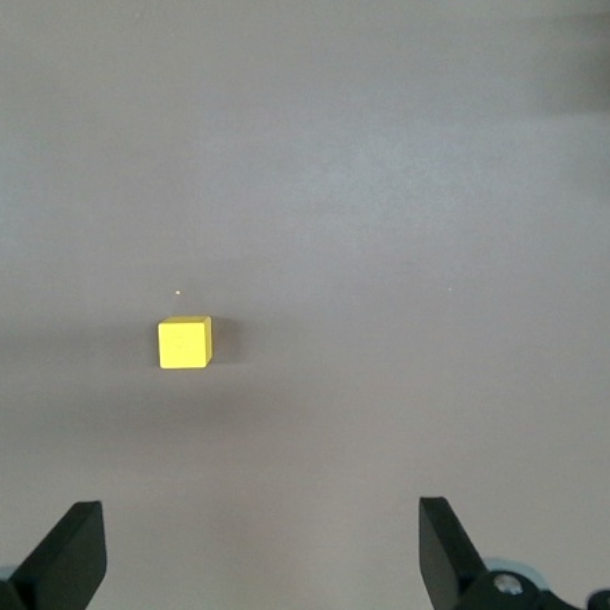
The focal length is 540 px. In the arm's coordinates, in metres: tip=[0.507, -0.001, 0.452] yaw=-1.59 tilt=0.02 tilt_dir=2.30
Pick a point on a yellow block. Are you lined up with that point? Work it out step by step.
Yellow block: pixel (185, 336)
Where the gripper would land: (290, 314)
Gap right in the image ≈ -0.109 m
Gap up in the image ≈ -0.013 m
Image right, in the arm's axes = (cos(yaw), sin(yaw)) = (cos(-1.59), sin(-1.59)) = (-0.019, -1.000)
Image up, in the arm's axes = (-sin(yaw), cos(yaw)) = (1.000, -0.019)
Move = gap right × image right + gap up × image up = -0.109 × (-0.019, -1.000) + (-0.013) × (1.000, -0.019) = (-0.011, 0.109) m
New position = tip + move = (0.507, -0.001) + (-0.011, 0.109) = (0.496, 0.108) m
Distance to move = √((-0.011)² + 0.109²) = 0.110 m
Lined up (within 0.02 m)? 0.110 ≥ 0.02, so no
